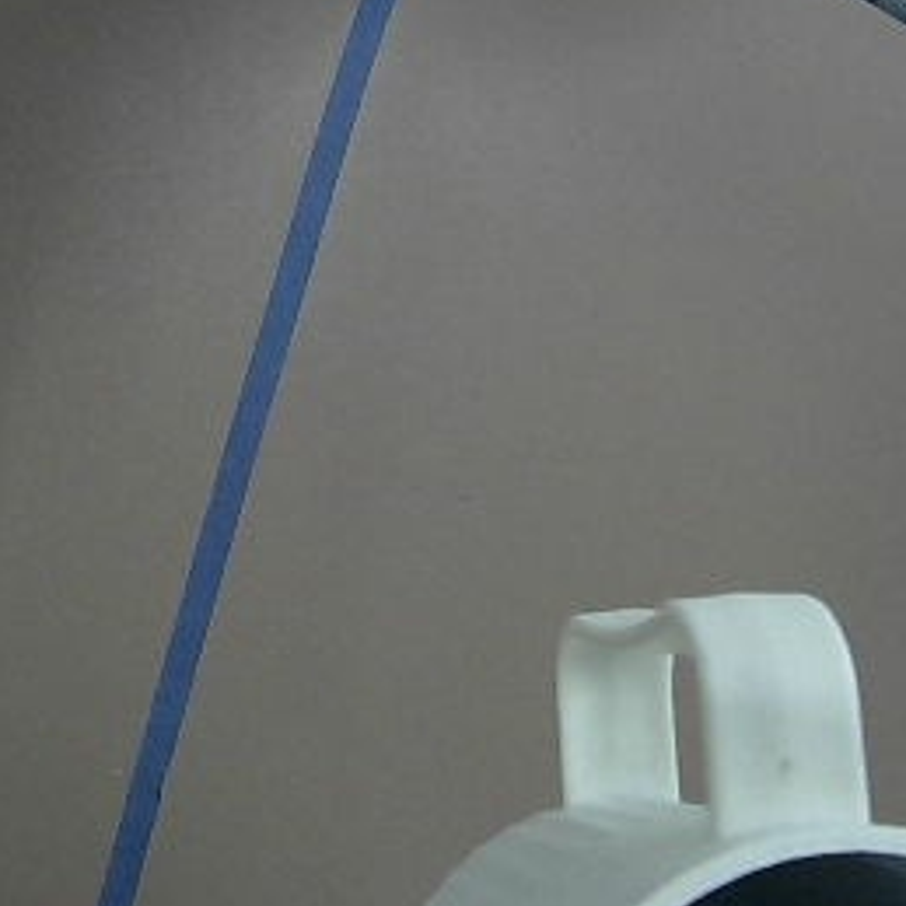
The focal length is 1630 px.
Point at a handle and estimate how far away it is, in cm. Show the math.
Location: (781, 722)
Edges: (697, 601), (719, 834)
Span in the image = √((719 − 697)² + (834 − 601)²) = 234 px
True span ≈ 2.8 cm
Depth = focal length × true span / span in the image = 1630 × 2.8 / 234 = 19.5 cm
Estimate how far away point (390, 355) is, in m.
0.48
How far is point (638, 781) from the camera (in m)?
0.20
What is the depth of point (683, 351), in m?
0.53
